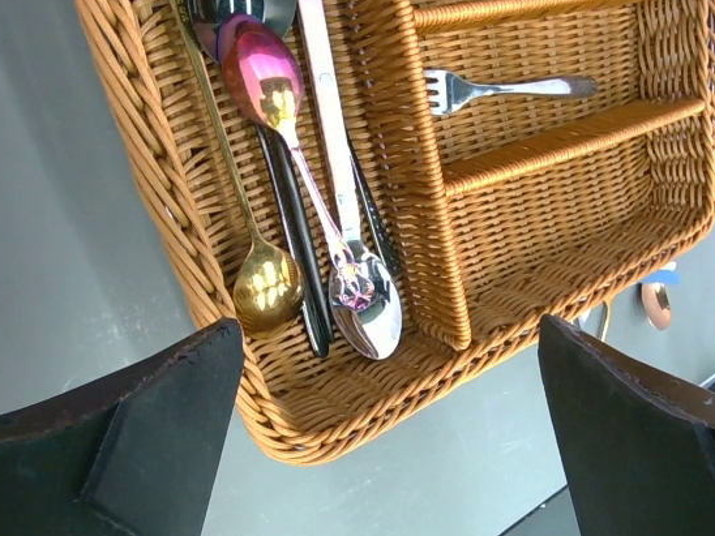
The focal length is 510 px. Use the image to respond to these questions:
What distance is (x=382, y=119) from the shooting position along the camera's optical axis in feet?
0.888

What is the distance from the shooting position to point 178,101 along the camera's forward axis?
0.237 m

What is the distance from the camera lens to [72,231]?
234 mm

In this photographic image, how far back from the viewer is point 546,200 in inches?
14.53

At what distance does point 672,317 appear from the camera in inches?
19.46

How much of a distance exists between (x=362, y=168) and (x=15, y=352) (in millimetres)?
189

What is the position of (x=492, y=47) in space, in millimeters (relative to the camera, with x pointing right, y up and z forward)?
(87, 142, 322)

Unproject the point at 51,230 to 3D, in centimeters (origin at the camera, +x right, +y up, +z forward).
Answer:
(-13.5, 1.7, 23.0)

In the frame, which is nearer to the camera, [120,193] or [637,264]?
[120,193]

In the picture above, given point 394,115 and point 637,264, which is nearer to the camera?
point 394,115

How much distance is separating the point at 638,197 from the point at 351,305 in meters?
0.292

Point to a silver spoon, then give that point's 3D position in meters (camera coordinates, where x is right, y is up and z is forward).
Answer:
[365,309], at (0.005, -0.023, 0.280)

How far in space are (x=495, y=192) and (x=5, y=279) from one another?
0.913ft

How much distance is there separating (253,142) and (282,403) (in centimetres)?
13.5

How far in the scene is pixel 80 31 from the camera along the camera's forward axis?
0.731 ft

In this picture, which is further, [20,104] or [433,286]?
[433,286]

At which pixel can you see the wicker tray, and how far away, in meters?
(287, 436), 0.235 meters

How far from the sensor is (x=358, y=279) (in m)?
0.281

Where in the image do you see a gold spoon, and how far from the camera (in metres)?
[268,283], 0.264 metres

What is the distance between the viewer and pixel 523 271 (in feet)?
1.198

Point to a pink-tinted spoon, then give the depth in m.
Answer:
(264,74), 0.232 m
